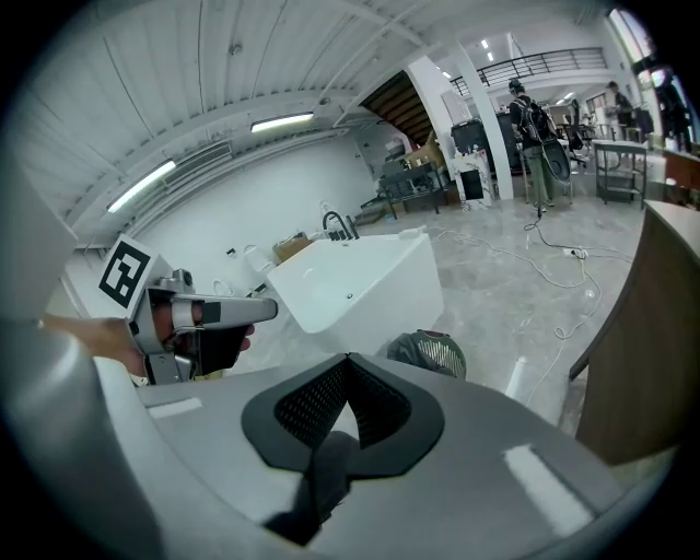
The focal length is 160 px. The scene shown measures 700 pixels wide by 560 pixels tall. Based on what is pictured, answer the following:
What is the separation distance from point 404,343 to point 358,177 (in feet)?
15.948

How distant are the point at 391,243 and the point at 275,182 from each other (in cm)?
355.4

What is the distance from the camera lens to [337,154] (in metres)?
3.959

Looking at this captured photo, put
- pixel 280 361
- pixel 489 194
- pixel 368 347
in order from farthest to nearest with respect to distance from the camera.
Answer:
1. pixel 489 194
2. pixel 280 361
3. pixel 368 347

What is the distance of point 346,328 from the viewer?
57.6cm

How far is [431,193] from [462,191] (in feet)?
1.857

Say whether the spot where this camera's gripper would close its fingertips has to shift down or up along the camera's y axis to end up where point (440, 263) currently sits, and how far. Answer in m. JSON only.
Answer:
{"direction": "up", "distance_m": 0.165}

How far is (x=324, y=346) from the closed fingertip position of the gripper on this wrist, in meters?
0.539

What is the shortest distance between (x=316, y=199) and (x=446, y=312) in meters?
3.822

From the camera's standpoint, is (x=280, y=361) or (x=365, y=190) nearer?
(x=280, y=361)

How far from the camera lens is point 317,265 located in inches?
73.55

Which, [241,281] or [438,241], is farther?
[241,281]

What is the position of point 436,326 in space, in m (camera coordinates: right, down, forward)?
(0.529, 0.322, 0.948)

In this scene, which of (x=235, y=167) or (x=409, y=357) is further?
(x=235, y=167)

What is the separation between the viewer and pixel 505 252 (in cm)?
110.3

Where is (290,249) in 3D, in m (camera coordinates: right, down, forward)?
(-1.152, -0.468, 2.969)

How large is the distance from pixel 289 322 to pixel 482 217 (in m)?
2.687

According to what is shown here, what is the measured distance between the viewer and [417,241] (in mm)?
771

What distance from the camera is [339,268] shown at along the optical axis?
5.161 ft

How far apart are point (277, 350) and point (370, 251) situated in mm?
1249

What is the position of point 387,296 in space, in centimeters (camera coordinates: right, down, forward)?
(14.7, 9.1, 67.4)

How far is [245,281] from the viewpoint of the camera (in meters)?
3.164

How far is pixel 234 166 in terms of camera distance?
2475 millimetres

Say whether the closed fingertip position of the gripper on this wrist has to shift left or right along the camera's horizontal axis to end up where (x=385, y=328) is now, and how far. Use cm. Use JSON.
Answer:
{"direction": "right", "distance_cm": 15.3}

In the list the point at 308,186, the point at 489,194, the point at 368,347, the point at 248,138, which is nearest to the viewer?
the point at 368,347

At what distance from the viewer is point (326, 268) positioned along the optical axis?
1.815 meters

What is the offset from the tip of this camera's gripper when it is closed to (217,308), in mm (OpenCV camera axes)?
(-113, -23, 16)
